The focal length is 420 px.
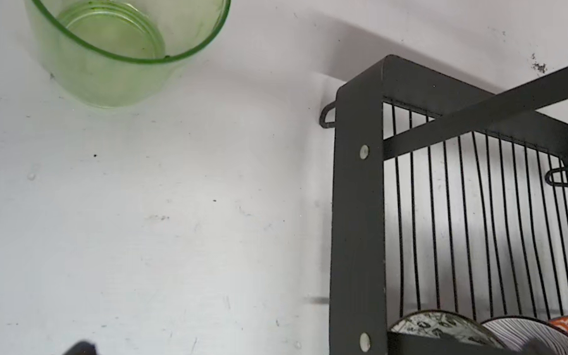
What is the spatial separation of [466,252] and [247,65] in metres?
0.225

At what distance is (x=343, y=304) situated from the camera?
0.246m

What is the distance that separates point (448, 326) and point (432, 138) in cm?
9.5

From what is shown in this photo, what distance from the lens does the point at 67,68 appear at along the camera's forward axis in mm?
187

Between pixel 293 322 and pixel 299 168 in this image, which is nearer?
pixel 293 322

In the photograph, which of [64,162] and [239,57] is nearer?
[64,162]

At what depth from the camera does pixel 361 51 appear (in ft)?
1.121

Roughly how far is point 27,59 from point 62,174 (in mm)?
61

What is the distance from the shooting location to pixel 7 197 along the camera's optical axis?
0.711 ft

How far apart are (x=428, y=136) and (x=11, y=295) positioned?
209 mm

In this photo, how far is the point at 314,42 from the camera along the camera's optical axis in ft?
1.051

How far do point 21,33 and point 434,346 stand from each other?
25.2 centimetres

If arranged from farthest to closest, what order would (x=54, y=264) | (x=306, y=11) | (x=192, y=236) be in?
1. (x=306, y=11)
2. (x=192, y=236)
3. (x=54, y=264)

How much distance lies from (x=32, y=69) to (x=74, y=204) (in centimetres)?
7.1

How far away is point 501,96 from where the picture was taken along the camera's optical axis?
0.174m

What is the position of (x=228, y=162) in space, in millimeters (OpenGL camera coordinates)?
(-34, 11, -272)

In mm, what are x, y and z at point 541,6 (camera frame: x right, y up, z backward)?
(324, 201, -498)

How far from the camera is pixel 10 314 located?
0.211m

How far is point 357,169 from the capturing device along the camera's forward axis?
0.833 feet

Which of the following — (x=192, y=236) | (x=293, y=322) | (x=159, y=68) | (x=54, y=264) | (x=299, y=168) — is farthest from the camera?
(x=299, y=168)

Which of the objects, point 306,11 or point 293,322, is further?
point 306,11

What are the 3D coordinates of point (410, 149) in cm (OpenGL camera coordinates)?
(6.7, 1.5, -22.2)

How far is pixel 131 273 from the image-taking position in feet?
0.778
